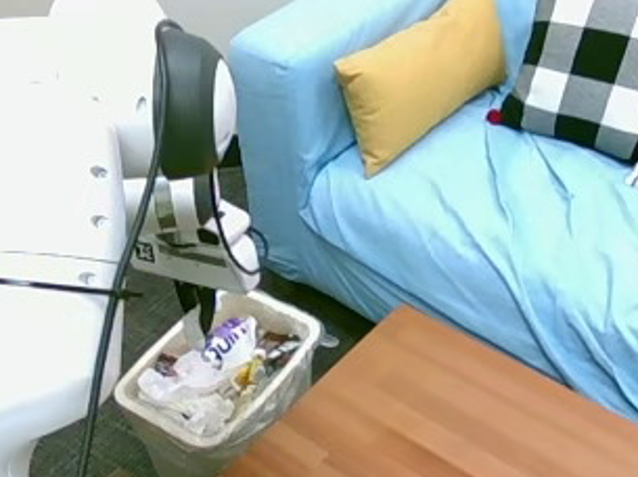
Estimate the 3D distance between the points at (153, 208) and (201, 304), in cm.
25.1
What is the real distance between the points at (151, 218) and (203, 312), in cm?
25.3
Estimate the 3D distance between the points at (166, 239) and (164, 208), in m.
0.141
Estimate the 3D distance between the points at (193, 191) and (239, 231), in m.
0.139
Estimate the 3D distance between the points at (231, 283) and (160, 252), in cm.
11.6
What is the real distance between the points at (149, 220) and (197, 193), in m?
0.065
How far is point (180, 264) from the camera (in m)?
1.144
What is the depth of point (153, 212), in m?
0.954
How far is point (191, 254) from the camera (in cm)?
112.6
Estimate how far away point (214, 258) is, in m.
1.111
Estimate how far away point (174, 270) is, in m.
1.156
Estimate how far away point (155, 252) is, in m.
1.152
